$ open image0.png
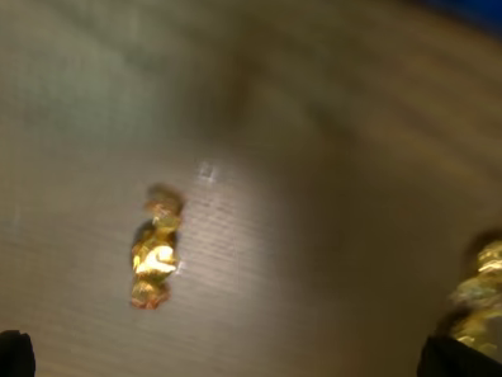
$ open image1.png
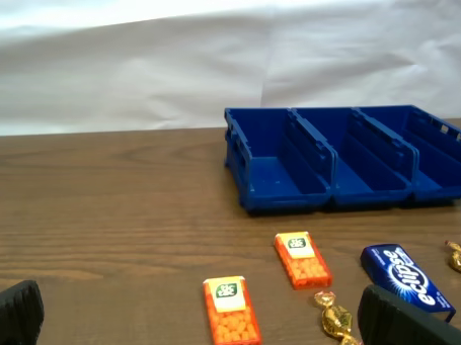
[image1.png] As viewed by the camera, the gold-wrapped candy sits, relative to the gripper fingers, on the right.
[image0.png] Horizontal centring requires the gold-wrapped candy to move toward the right.
